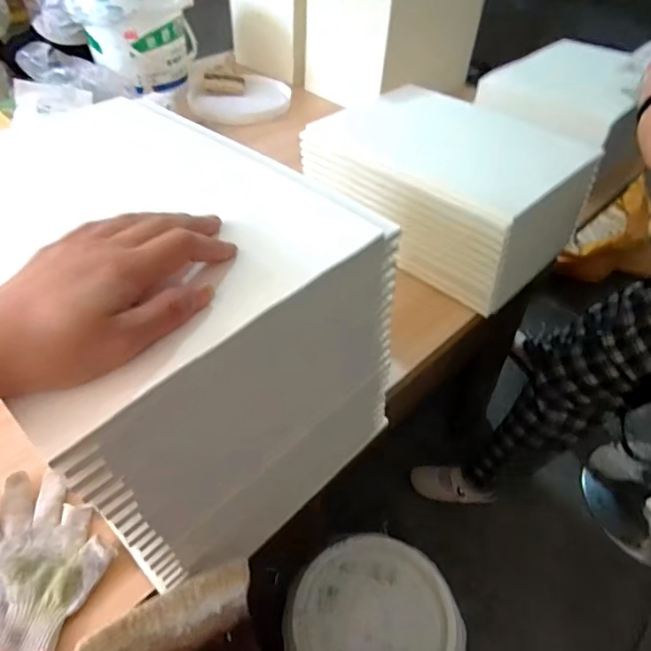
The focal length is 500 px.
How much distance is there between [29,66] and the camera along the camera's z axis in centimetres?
108.3

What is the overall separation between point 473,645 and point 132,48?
154.6 cm

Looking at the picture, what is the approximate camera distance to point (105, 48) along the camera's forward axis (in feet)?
3.717

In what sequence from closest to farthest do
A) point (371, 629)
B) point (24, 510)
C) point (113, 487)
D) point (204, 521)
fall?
point (113, 487) < point (204, 521) < point (24, 510) < point (371, 629)

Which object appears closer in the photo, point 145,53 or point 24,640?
point 24,640

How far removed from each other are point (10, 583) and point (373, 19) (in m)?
1.168

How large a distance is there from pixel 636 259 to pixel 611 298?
0.687 m

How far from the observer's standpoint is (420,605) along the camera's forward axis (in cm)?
75.6

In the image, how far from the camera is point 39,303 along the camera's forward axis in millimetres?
252

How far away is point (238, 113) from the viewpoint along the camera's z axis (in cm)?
121.3

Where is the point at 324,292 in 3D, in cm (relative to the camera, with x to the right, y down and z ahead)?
(-0.1, -2.4, 35.9)

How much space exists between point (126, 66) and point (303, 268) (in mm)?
1082

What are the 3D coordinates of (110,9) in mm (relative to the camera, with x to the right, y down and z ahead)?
(-464, -682, 1074)

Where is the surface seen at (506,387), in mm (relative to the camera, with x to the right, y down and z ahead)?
(602, 204, 1651)

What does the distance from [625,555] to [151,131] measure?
1.467m

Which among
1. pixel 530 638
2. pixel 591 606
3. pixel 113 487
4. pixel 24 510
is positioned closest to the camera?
pixel 113 487

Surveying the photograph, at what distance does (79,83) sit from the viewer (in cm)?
105.8

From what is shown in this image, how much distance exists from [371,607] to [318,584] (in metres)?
0.086

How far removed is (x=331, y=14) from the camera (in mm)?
1150

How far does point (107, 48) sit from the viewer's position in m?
1.133

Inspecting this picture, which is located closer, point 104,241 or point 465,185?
point 104,241

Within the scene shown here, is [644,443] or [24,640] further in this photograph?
[644,443]

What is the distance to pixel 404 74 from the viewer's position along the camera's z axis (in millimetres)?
1321
